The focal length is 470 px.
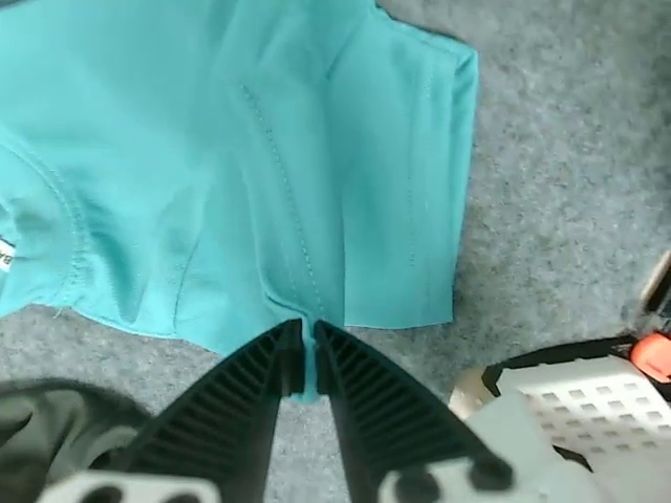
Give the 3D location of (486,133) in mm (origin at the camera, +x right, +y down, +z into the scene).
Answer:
(62, -48, 191)

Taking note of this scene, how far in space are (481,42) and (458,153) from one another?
42 mm

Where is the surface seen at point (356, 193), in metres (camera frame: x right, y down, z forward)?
(0.010, -0.025, 0.200)

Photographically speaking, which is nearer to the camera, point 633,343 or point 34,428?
point 633,343

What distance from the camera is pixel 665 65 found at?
17.8cm

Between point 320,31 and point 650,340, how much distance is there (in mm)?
187

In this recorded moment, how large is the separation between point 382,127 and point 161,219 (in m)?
0.10

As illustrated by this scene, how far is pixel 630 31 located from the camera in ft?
0.58

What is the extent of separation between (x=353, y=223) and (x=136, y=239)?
0.09m

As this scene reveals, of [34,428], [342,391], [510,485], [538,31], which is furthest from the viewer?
[34,428]

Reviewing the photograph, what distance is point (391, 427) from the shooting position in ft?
0.30

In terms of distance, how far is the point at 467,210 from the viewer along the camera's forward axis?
200mm

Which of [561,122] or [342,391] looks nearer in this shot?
[342,391]

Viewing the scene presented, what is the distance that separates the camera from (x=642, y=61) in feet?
0.58

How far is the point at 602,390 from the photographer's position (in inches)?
7.90

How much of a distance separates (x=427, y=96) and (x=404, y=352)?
0.374 ft

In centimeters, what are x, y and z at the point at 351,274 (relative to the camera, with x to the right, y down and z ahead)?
(0.8, 1.0, 21.0)

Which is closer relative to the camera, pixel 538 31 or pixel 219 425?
pixel 219 425

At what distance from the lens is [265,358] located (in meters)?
0.11

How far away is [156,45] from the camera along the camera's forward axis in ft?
0.58

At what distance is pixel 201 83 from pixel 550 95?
134 millimetres

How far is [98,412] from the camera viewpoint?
0.23 m

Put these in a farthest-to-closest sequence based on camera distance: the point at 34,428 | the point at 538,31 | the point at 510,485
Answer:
the point at 34,428 > the point at 538,31 > the point at 510,485
